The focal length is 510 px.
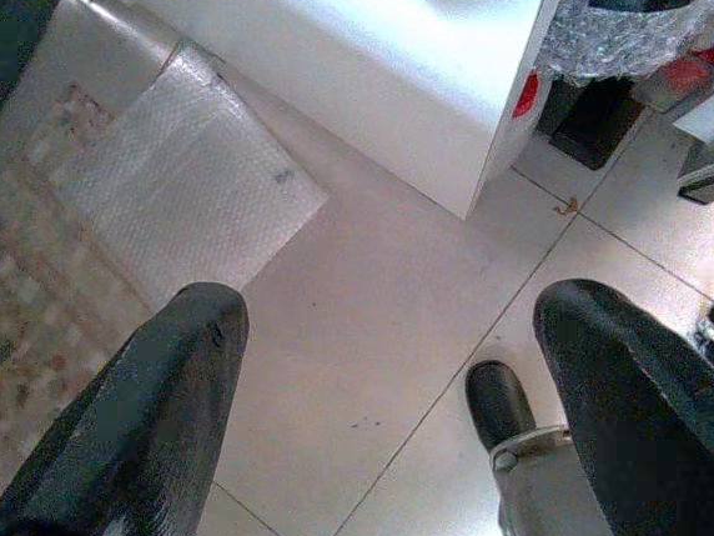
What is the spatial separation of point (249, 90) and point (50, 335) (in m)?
0.461

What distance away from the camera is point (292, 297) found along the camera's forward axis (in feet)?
2.226

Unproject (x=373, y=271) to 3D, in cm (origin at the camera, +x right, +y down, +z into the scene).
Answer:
(2.2, 0.4, 66.1)

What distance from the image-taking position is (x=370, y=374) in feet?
2.155

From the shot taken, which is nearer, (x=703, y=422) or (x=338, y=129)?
(x=703, y=422)

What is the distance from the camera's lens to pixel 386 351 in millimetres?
655

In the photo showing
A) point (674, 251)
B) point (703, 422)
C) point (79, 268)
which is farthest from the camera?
point (79, 268)

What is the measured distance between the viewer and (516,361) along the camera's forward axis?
2.071 ft

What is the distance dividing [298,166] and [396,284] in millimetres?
202

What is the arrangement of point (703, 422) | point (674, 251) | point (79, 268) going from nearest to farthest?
1. point (703, 422)
2. point (674, 251)
3. point (79, 268)

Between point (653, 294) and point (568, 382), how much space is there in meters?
0.601

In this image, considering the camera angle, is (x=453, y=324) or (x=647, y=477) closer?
(x=647, y=477)

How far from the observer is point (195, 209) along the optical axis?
70.5cm

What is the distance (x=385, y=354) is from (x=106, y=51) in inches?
23.12

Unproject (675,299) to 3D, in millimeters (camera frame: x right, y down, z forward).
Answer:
(380, 37, 599)

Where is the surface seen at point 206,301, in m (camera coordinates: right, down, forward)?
(-0.026, 0.006, 0.090)

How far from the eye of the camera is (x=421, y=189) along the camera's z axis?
0.629 metres

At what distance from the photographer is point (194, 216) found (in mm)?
705

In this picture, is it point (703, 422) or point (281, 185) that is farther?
point (281, 185)

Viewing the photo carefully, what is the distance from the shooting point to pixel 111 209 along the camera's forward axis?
2.398 feet

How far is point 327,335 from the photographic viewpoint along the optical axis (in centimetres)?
66.9

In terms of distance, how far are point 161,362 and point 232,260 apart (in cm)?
64.1

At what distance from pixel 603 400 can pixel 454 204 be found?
19.74 inches
